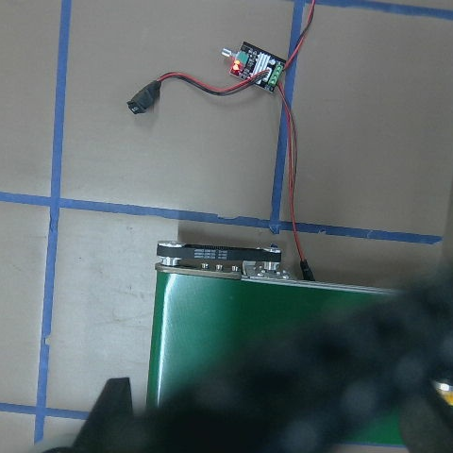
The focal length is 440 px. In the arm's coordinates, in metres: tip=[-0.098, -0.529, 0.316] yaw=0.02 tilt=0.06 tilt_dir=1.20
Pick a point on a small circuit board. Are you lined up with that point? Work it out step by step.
Small circuit board: pixel (250, 60)
Spot straight below the gripper: (236, 275)
Error right in the image ≈ 0.020 m
Error up in the image ≈ 0.213 m
Image right, in the arm's axes = (cos(yaw), sin(yaw)) = (cos(0.02), sin(0.02)) = (1.000, 0.020)
Image up, in the arm's axes = (-sin(yaw), cos(yaw)) = (-0.020, 1.000)
Move = error right × image right + error up × image up = 0.020 × (1.000, 0.020) + 0.213 × (-0.020, 1.000) = (0.016, 0.213) m
New position = tip + move = (-0.098, -0.529) + (0.016, 0.213) = (-0.082, -0.316) m
Length of the move = √(0.016² + 0.213²) = 0.214 m
Lined up (within 0.02 m)? 0.214 ≥ 0.02, so no
